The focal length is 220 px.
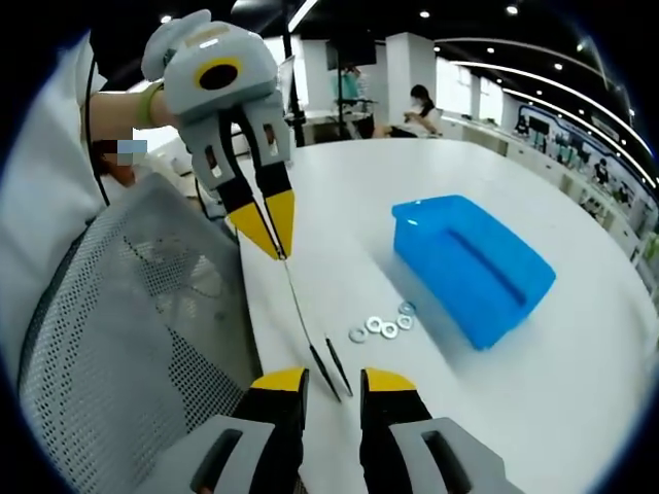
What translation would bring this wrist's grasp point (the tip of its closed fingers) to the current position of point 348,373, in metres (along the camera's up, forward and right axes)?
(-0.021, 0.024, 0.008)

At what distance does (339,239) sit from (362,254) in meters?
0.040

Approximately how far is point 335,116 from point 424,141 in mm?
1390

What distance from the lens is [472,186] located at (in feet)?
1.297

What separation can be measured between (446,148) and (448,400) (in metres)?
0.846

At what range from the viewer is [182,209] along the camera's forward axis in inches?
7.91

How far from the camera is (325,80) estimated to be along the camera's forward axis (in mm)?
3054

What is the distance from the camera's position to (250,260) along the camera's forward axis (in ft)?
0.809

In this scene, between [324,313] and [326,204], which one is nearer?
[324,313]

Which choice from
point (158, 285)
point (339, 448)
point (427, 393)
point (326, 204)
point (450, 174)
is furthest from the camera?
point (450, 174)

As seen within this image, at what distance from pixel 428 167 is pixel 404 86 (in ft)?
12.169

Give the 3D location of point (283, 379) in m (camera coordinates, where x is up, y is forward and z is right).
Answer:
(-0.052, 0.086, -0.022)

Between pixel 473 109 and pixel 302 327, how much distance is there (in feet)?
21.069

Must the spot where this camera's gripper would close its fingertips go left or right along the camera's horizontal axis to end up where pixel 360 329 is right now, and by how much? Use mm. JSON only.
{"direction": "right", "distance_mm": 20}

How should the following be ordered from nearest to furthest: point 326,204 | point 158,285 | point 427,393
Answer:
point 427,393 → point 158,285 → point 326,204

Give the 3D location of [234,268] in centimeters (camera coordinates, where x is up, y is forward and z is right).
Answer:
(-0.6, 25.1, -12.2)

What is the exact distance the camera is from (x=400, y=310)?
18.7 centimetres

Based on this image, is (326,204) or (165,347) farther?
(326,204)

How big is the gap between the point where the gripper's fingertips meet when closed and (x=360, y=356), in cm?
4.0

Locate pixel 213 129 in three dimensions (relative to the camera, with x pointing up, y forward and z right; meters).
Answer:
(0.094, 0.113, -0.083)

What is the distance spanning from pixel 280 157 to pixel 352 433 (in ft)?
0.639

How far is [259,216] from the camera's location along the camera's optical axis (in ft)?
0.458

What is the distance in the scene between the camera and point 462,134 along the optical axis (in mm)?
2187

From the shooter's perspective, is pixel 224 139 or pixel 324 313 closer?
pixel 224 139

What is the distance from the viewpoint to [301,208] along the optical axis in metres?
0.332

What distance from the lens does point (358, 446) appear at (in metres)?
0.107

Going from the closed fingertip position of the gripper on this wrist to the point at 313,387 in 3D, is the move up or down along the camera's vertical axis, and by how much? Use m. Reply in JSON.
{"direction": "down", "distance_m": 0.030}
